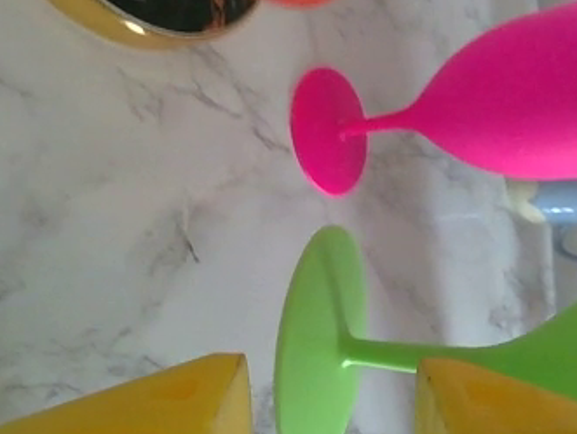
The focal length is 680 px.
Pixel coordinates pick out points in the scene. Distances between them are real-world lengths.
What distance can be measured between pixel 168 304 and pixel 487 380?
0.224 meters

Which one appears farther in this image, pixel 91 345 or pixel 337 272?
pixel 91 345

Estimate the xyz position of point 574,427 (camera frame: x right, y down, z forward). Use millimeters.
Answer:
(30, 22, 70)

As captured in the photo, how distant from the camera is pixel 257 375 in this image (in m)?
0.334

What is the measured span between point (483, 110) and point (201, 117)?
0.421ft

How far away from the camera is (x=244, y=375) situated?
0.091 m

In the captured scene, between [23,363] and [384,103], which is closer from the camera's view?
[23,363]

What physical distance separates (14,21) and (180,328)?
0.138 metres

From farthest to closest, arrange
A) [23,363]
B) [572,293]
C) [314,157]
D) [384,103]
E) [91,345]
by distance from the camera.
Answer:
[572,293], [384,103], [314,157], [91,345], [23,363]

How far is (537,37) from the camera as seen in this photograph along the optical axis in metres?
0.281

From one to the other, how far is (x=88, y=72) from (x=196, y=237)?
8.5cm

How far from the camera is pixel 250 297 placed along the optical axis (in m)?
0.334

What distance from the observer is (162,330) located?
29.0 centimetres

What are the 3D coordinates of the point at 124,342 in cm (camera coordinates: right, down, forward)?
(-6.4, 4.9, 27.5)

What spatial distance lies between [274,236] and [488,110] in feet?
0.405

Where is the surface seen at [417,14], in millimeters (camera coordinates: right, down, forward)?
(95, -149, 492)

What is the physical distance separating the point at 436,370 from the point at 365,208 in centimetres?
33.7

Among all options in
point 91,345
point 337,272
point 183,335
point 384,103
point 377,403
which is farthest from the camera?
point 384,103

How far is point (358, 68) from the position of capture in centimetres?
42.3

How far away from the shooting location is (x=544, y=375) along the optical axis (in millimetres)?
152

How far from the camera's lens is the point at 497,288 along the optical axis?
1.904 ft

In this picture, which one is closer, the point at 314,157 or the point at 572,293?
the point at 314,157

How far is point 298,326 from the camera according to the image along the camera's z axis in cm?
18.7
